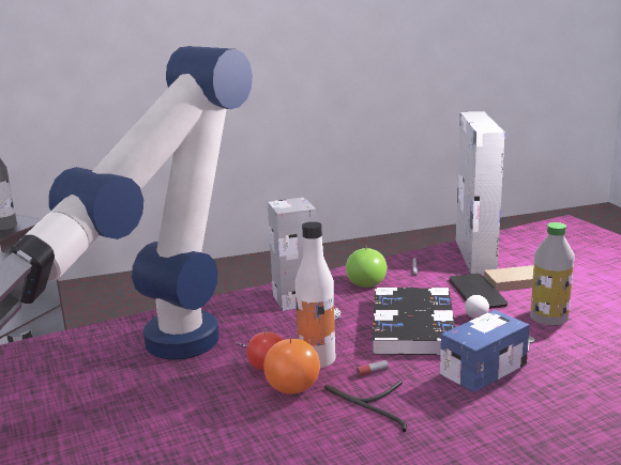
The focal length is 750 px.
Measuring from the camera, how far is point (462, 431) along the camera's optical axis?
101.2 centimetres

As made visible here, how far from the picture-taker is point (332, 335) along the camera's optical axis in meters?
1.18

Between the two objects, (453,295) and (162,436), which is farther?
(453,295)

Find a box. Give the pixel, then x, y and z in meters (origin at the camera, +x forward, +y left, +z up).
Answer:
[479,190], at (1.432, -0.326, 0.081)

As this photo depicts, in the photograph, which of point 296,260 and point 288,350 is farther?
point 296,260

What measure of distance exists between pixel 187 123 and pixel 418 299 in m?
0.51

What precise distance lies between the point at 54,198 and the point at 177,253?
8.02 inches

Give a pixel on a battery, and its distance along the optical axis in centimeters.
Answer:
(372, 368), 115.4 centimeters

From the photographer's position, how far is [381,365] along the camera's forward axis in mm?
1161

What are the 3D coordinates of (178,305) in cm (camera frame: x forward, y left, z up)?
(120.1, 21.1, -11.7)

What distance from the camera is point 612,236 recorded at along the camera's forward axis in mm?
1662

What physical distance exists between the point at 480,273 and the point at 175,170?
2.151 ft

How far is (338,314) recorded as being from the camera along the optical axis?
4.363ft

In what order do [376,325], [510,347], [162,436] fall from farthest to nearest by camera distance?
[376,325]
[510,347]
[162,436]

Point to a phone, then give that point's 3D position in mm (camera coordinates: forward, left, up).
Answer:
[478,287], at (1422, -322, -105)

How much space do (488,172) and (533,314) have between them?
11.41 inches

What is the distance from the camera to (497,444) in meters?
0.98

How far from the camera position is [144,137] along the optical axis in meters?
1.14

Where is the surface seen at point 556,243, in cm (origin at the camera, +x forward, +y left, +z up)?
(124.8, -41.5, -1.8)

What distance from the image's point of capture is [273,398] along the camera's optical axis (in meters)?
1.11
